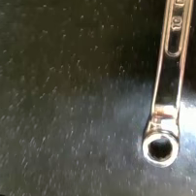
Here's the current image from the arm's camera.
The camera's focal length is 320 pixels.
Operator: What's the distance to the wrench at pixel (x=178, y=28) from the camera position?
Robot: about 14.5 cm
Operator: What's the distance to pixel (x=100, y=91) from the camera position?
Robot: about 17.0 cm
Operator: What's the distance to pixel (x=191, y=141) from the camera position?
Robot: about 16.2 cm
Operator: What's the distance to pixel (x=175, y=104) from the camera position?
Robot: about 15.5 cm
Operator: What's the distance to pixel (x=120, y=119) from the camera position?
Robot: about 17.1 cm
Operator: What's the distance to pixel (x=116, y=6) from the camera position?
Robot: about 15.4 cm
